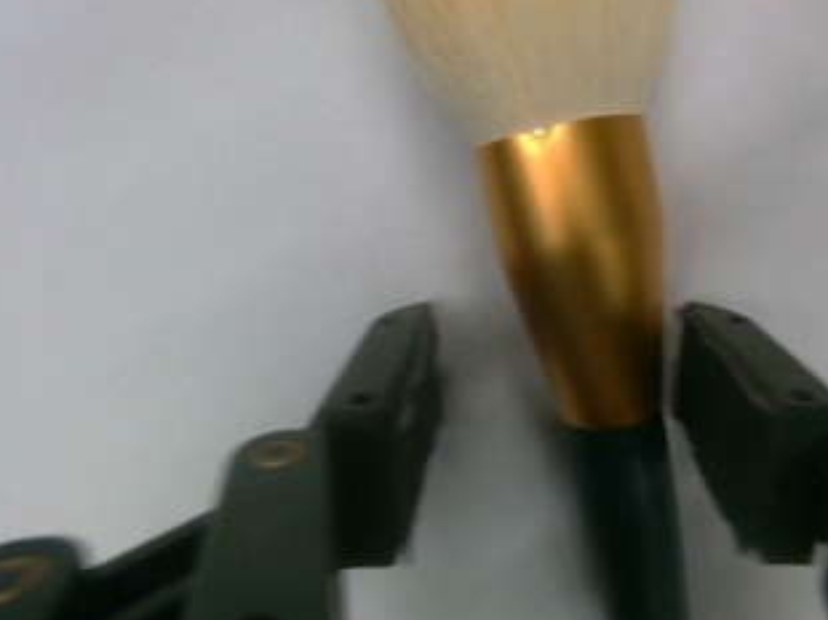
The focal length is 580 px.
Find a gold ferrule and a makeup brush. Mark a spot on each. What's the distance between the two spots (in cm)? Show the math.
Gold ferrule: at (567, 172), depth: about 6.8 cm
Makeup brush: at (535, 62), depth: about 6.5 cm
Offset in the image plane: about 1.2 cm
Depth offset = 6.8 - 6.5 = 0.3 cm
Straight-line distance = sqrt(offset in the image plane^2 + depth offset^2) = sqrt(1.2^2 + 0.3^2) = 1.2 cm
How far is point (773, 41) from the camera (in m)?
0.100
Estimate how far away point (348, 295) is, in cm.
10.6
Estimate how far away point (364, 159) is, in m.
0.103
